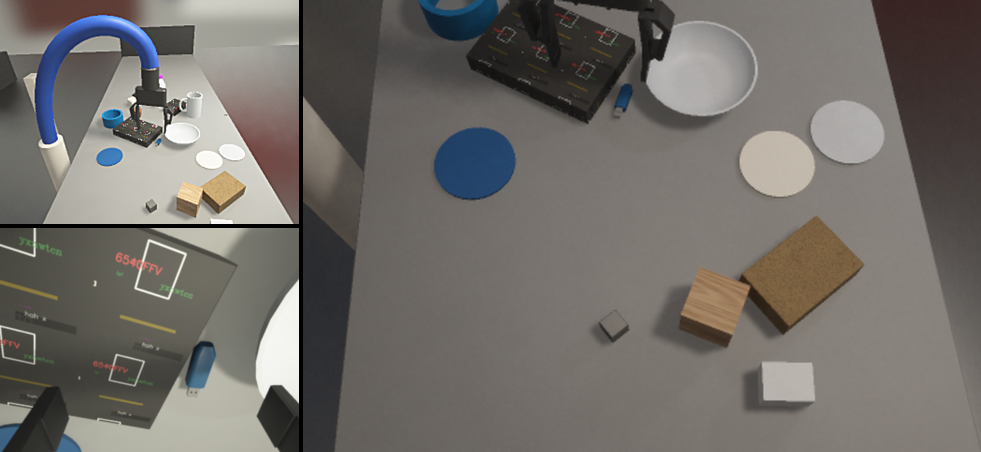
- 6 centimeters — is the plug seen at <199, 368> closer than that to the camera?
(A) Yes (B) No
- (B) No
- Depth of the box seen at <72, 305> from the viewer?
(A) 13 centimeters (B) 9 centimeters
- (B) 9 centimeters
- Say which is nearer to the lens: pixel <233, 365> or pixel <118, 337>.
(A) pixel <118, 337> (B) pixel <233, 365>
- (A) pixel <118, 337>
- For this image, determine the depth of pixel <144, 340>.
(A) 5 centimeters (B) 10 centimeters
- (B) 10 centimeters
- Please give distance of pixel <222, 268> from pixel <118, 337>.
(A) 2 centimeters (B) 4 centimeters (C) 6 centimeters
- (C) 6 centimeters
